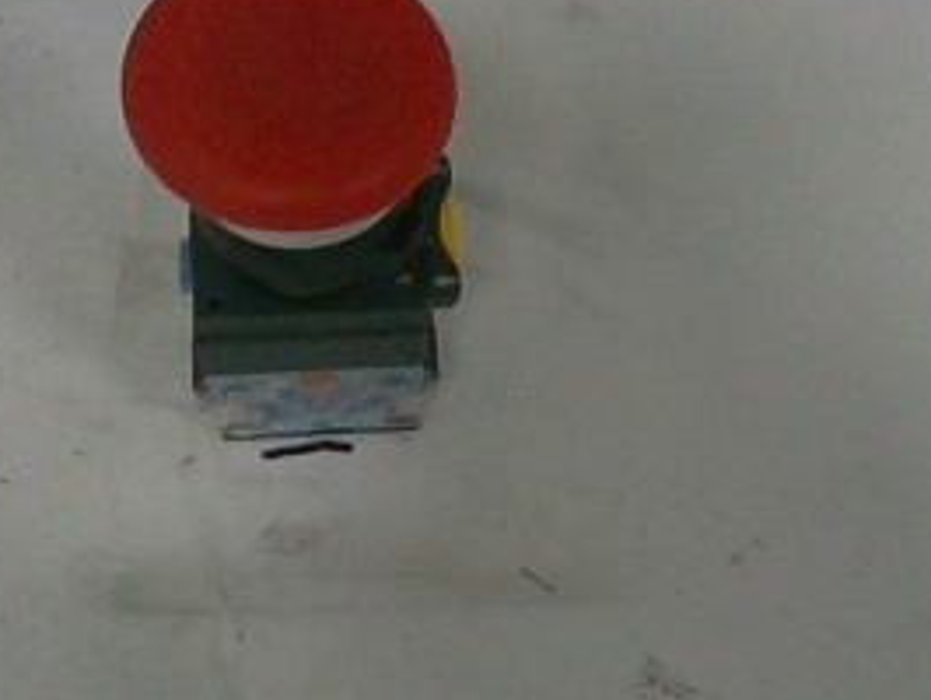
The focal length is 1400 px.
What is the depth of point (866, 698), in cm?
22.0
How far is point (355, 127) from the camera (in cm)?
16.0
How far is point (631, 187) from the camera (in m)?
0.248
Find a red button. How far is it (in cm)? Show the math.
Pixel: (285, 82)
Opposite edges: (124, 87), (453, 87)
Size in the image = 453 − 124 = 329 px
Physical size ≈ 3.8 cm
Depth = focal length × physical size / size in the image = 1400 × 3.8 / 329 = 16.2 cm
